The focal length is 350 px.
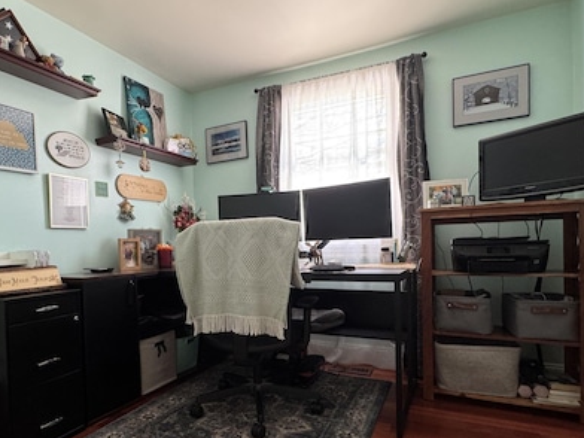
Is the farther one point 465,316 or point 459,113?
point 459,113

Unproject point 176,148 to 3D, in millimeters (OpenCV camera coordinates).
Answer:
(-984, -572, 2935)

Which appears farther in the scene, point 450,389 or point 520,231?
point 520,231

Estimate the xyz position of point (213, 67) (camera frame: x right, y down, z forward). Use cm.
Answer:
(-64, -117, 289)

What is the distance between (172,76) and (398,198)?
6.76ft

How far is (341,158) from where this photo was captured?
9.15ft

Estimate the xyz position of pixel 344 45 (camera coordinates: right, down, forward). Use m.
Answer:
(0.34, -1.20, 2.71)

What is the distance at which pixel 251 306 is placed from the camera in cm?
156

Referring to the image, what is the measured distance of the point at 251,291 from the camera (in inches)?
61.7

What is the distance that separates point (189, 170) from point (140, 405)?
6.72 ft

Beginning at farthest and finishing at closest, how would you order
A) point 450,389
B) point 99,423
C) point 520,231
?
point 520,231 → point 450,389 → point 99,423

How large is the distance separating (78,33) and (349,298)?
2540mm

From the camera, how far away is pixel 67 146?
6.87 feet

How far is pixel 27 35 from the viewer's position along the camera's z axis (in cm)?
195

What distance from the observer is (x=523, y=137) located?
214cm

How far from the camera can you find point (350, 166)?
9.06ft

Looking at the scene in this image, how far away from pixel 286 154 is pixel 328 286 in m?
1.11

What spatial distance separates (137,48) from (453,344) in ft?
9.31

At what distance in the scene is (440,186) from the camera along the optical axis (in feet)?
8.03

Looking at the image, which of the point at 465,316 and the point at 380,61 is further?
the point at 380,61

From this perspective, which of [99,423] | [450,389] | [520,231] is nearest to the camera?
[99,423]

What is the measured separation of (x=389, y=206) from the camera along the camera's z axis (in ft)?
7.33

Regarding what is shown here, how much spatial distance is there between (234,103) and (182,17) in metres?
0.96
